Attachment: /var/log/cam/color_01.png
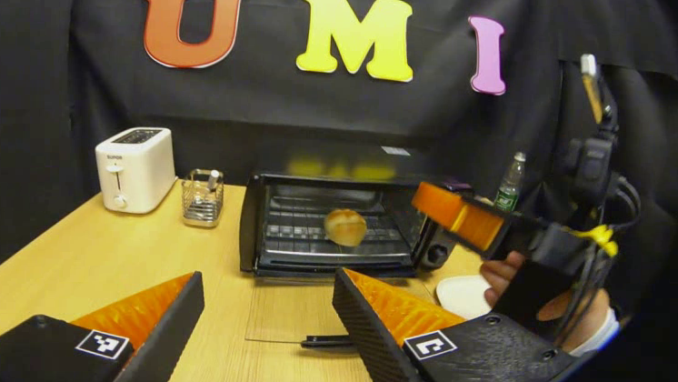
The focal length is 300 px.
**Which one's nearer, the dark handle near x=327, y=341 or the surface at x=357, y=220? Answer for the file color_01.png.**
dark handle near x=327, y=341

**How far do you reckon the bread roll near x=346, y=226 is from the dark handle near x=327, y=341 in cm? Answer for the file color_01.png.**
19.5

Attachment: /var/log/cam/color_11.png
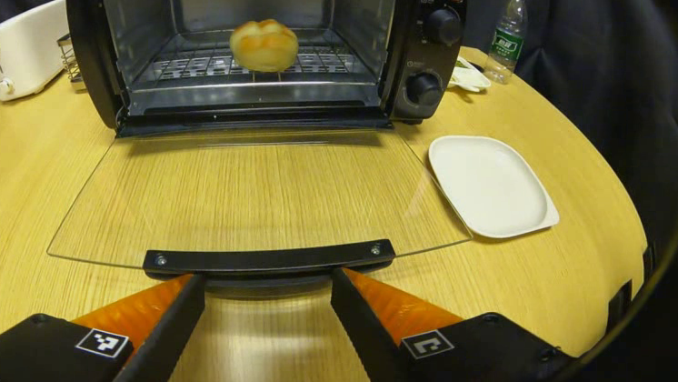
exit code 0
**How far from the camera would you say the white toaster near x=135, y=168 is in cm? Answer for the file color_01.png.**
41.0

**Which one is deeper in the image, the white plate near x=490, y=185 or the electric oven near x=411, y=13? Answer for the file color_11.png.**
white plate

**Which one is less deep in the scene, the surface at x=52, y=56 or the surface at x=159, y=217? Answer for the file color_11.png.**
surface at x=159, y=217

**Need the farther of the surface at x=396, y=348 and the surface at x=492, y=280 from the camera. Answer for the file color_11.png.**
surface at x=492, y=280

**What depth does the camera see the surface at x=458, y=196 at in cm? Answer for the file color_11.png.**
23.9

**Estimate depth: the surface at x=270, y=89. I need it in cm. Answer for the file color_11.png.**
24.8

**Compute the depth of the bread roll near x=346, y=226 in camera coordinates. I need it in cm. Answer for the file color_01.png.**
43.0

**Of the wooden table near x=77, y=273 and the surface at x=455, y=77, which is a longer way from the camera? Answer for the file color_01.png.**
surface at x=455, y=77

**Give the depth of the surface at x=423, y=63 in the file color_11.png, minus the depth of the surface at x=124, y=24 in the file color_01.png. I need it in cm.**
-24.9

